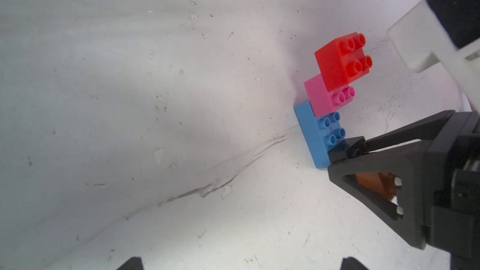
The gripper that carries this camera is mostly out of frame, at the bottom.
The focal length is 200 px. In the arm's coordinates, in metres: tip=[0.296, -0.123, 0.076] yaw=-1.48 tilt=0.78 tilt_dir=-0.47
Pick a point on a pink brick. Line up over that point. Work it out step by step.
Pink brick: at (325, 101)
Where the gripper would land: (207, 242)
Error right in the image ≈ 0.090 m
Error up in the image ≈ 0.106 m
Image right, in the arm's axes = (cos(yaw), sin(yaw)) = (cos(-1.48), sin(-1.48)) = (0.091, -0.996)
Image up, in the arm's axes = (-sin(yaw), cos(yaw)) = (0.996, 0.091)
Move = error right × image right + error up × image up = 0.090 × (0.091, -0.996) + 0.106 × (0.996, 0.091) = (0.114, -0.080) m
Target = tip + move = (0.296, -0.123) + (0.114, -0.080) = (0.410, -0.203) m
Distance to move = √(0.114² + (-0.080)²) = 0.139 m
Lined up before the move (within 0.02 m)? 0.139 ≥ 0.02, so no
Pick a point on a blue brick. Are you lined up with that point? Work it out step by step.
Blue brick: at (324, 133)
Where the gripper would land: (207, 242)
Error right in the image ≈ 0.105 m
Error up in the image ≈ 0.086 m
Image right, in the arm's axes = (cos(yaw), sin(yaw)) = (cos(-1.48), sin(-1.48)) = (0.091, -0.996)
Image up, in the arm's axes = (-sin(yaw), cos(yaw)) = (0.996, 0.091)
Move = error right × image right + error up × image up = 0.105 × (0.091, -0.996) + 0.086 × (0.996, 0.091) = (0.095, -0.097) m
Target = tip + move = (0.296, -0.123) + (0.095, -0.097) = (0.391, -0.220) m
Distance to move = √(0.095² + (-0.097)²) = 0.136 m
Lined up (within 0.02 m)? 0.136 ≥ 0.02, so no
